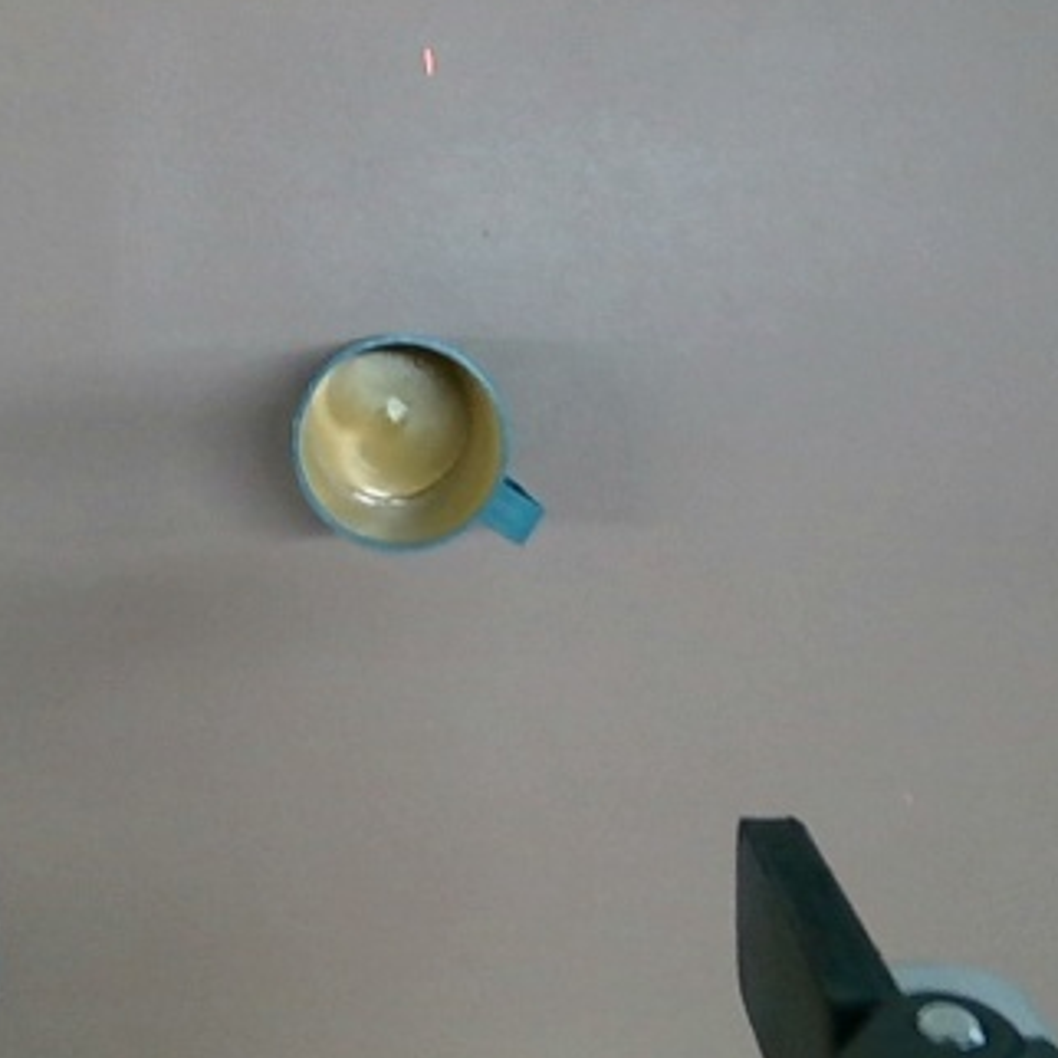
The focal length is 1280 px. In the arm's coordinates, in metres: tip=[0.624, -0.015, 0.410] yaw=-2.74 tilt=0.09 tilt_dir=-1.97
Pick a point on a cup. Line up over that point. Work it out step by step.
Cup: pixel (399, 418)
Spot straight below the gripper: (357, 468)
Offset right in the image ≈ 0.019 m
Offset up in the image ≈ 0.021 m
Image right, in the arm's axes = (cos(yaw), sin(yaw)) = (cos(-2.74), sin(-2.74)) = (-0.920, -0.391)
Image up, in the arm's axes = (-sin(yaw), cos(yaw)) = (0.391, -0.920)
Move = offset right · image right + offset up · image up = 0.019 · (-0.920, -0.391) + 0.021 · (0.391, -0.920) = (-0.009, -0.027) m
Goal = tip + move = (0.624, -0.015) + (-0.009, -0.027) = (0.615, -0.042) m
Distance to move = √((-0.009)² + (-0.027)²) = 0.028 m
Lined up before moving (within 0.02 m)? 0.028 ≥ 0.02, so no
